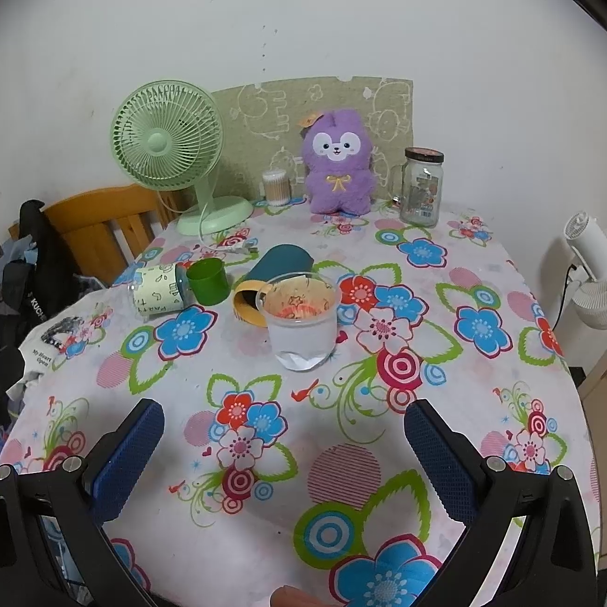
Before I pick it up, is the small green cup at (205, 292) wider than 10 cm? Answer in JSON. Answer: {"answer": false}
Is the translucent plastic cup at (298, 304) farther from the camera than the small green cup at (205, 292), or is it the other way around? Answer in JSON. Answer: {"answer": "small green cup"}
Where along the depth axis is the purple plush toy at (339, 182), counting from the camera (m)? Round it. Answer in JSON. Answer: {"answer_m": 0.48}
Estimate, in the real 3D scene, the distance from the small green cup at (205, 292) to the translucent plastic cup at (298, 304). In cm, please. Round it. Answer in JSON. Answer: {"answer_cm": 14}
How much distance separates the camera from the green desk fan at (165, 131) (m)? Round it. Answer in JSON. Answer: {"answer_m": 0.36}
